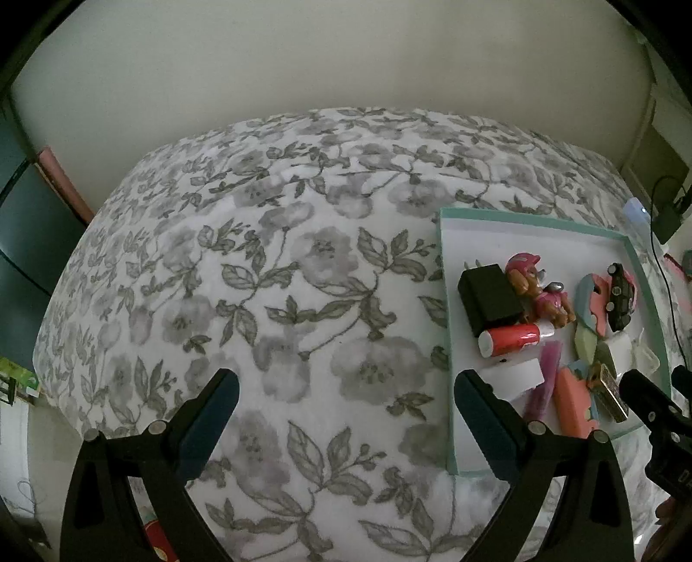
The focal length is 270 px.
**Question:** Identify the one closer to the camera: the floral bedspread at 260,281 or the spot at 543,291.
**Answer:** the spot at 543,291

